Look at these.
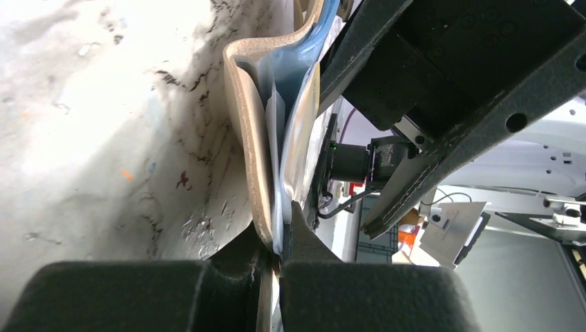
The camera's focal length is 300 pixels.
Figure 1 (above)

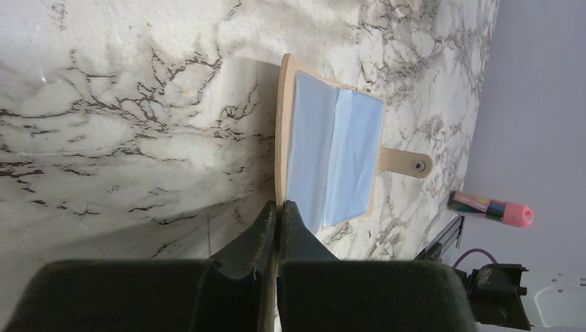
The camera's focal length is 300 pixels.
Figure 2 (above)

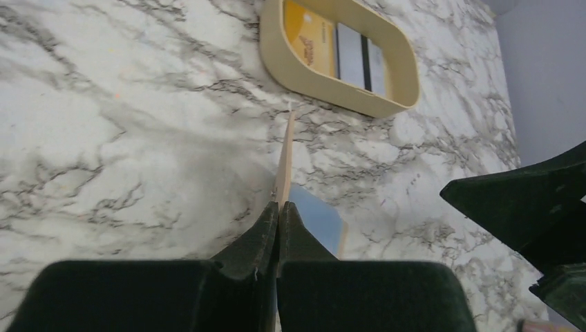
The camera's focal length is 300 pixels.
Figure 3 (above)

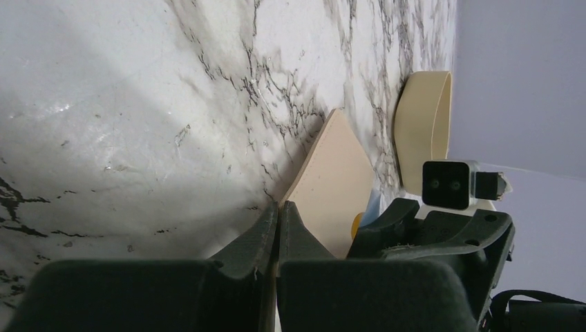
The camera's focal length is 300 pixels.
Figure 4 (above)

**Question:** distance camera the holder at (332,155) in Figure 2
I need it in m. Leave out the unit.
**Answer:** 0.194

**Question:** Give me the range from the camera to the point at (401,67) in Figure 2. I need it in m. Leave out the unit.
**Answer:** 0.284

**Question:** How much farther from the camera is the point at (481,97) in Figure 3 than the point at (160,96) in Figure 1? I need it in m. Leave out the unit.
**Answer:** 0.471

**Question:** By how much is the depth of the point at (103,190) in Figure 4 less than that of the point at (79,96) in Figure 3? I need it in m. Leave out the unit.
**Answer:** 0.092

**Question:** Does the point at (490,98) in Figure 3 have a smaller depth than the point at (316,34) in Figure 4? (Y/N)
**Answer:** N

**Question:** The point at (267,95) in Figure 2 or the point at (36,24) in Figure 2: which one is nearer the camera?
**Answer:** point at (36,24) in Figure 2

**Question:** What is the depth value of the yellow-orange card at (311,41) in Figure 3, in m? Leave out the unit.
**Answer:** 0.297

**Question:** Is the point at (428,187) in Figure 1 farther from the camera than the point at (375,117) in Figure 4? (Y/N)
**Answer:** N

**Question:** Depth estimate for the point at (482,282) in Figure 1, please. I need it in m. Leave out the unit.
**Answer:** 2.252

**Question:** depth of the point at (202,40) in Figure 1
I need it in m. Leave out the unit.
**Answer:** 0.102

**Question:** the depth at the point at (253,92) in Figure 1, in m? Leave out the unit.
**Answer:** 0.099

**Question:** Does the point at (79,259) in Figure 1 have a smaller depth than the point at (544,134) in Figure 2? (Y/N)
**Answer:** Y

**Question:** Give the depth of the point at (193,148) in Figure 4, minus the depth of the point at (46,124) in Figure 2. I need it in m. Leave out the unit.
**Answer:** 0.028

